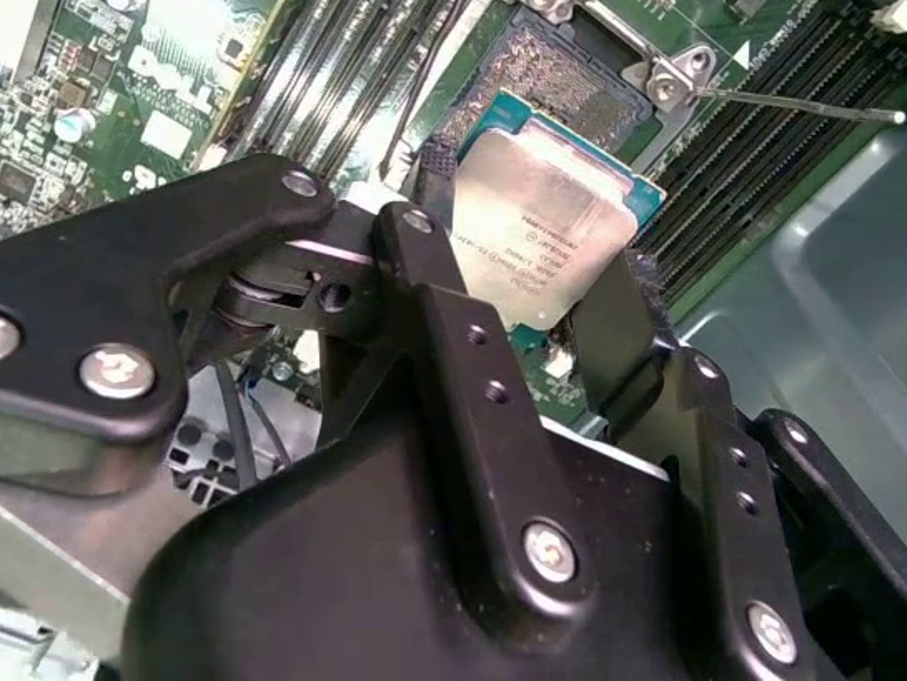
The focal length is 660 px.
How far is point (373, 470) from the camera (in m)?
0.069
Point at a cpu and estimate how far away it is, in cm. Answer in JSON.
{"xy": [546, 223], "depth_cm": 14.6}
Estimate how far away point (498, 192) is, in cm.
14.2
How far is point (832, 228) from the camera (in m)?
0.212
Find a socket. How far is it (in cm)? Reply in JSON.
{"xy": [558, 67], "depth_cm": 19.6}
